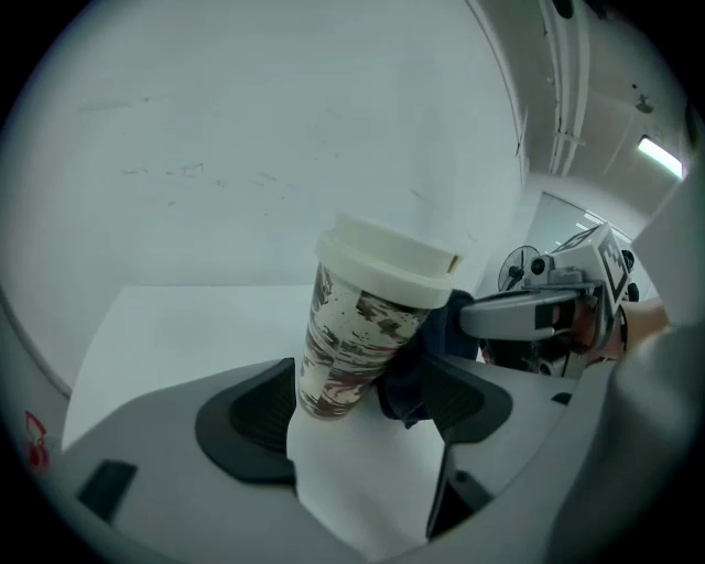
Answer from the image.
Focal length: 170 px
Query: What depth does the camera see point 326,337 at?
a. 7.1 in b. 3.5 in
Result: b
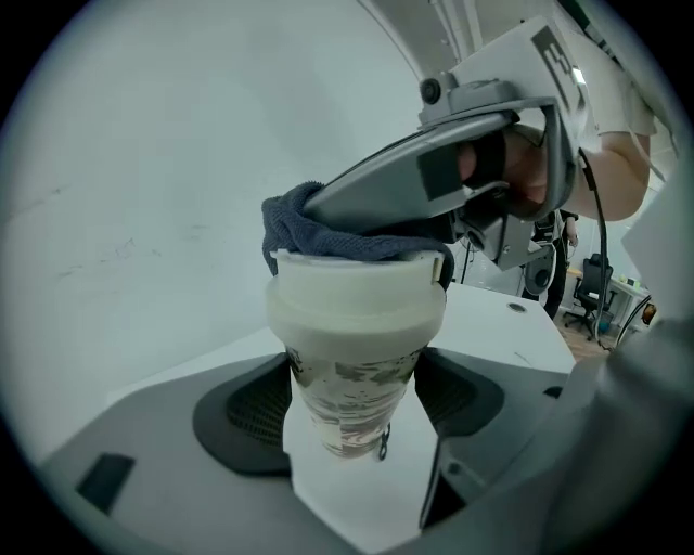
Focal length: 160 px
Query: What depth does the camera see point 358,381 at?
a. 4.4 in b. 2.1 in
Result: b
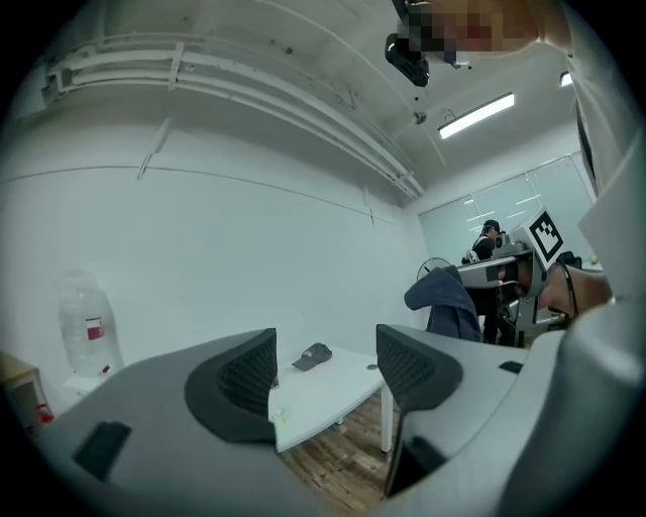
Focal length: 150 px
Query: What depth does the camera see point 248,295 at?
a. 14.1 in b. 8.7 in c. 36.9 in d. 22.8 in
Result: c
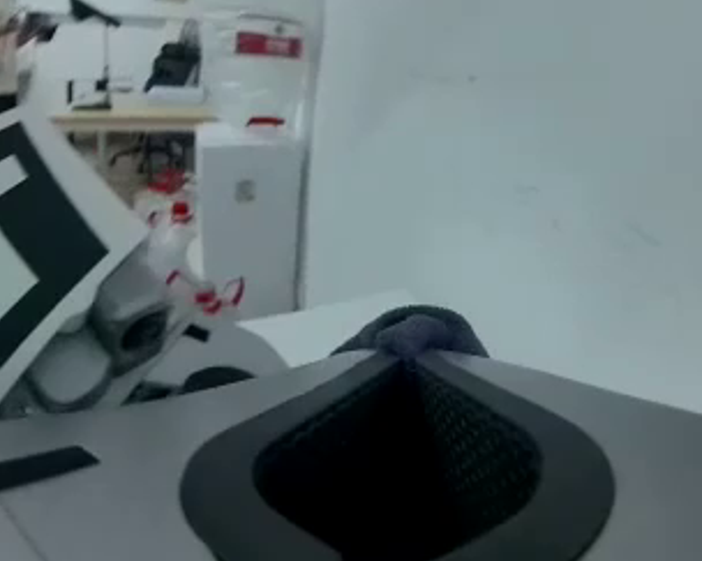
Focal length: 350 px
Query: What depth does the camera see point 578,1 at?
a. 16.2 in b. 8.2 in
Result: b
